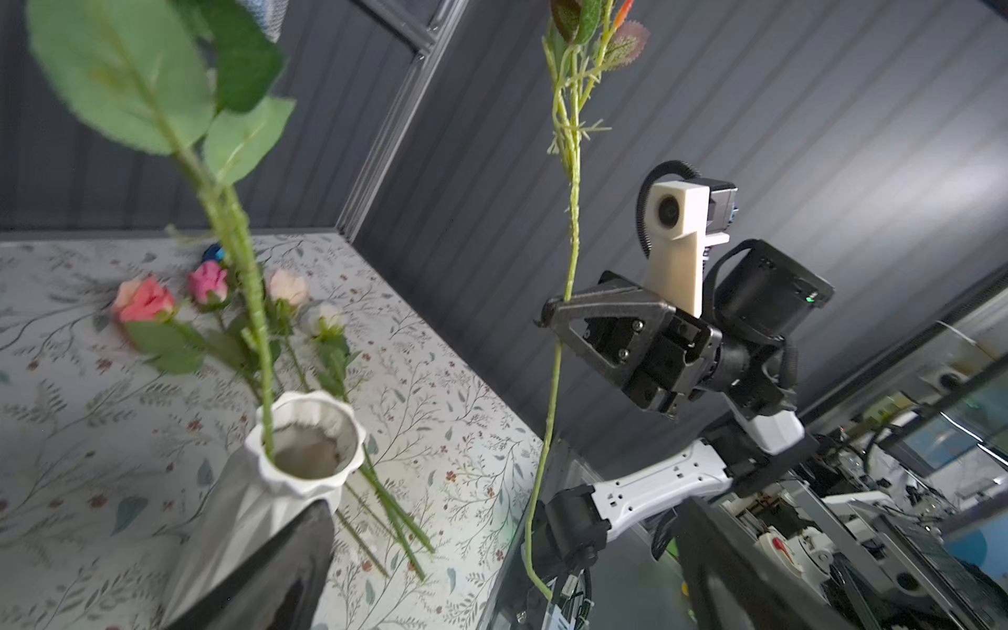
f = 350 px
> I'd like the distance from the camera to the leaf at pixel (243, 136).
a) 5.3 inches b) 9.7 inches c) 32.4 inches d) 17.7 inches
a) 5.3 inches
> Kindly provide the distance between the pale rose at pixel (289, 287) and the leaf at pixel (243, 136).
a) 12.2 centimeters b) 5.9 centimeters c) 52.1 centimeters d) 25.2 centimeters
c) 52.1 centimeters
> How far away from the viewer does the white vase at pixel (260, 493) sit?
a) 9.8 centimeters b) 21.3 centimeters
b) 21.3 centimeters
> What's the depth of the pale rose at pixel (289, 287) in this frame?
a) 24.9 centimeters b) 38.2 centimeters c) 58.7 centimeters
c) 58.7 centimeters
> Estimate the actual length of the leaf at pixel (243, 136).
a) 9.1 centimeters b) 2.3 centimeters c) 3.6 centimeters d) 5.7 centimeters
c) 3.6 centimeters
